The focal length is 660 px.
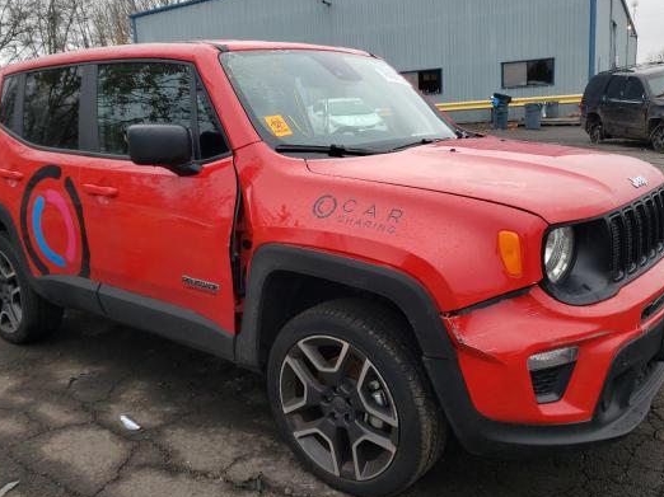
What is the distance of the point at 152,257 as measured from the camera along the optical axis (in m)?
3.15

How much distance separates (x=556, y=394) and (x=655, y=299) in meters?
0.59

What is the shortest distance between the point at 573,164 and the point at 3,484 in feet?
9.01

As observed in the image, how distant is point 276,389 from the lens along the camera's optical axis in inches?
109

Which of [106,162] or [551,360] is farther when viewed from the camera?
[106,162]

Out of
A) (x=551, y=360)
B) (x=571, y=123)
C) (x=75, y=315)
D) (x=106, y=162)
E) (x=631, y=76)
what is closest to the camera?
(x=551, y=360)

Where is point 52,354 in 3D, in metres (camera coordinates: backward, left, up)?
(-4.25, 1.82, -0.69)

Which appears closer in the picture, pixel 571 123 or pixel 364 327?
pixel 364 327

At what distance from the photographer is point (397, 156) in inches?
109

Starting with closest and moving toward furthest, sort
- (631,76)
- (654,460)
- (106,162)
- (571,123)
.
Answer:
(654,460)
(106,162)
(631,76)
(571,123)

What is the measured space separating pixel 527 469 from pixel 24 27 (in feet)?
146

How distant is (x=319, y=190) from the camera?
251cm

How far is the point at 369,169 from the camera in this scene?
2.54 meters

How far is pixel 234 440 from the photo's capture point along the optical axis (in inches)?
123

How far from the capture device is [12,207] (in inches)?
155

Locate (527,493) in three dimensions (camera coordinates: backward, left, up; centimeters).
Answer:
(-266, -78, -98)

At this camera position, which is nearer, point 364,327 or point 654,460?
point 364,327

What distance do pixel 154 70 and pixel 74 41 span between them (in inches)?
1710

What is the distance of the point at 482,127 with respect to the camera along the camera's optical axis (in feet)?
78.0

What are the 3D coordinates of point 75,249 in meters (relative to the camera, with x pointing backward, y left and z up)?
(-3.60, 1.42, -0.01)

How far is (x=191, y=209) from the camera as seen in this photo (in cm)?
292

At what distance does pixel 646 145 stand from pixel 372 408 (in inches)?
553

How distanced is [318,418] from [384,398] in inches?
16.5
